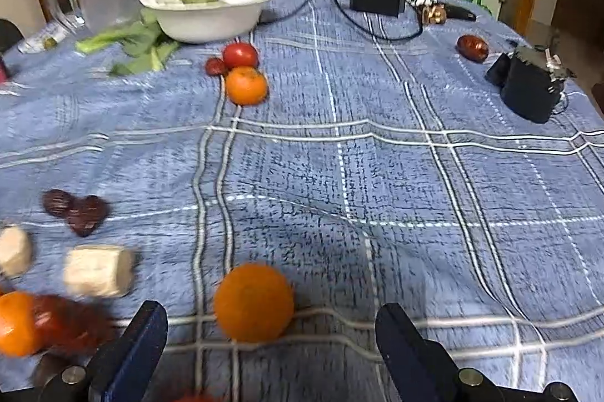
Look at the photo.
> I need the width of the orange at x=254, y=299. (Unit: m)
Approx. 0.033 m
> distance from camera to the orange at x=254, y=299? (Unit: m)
Approx. 0.133 m
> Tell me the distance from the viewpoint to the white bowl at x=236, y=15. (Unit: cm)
Approx. 30.7 cm
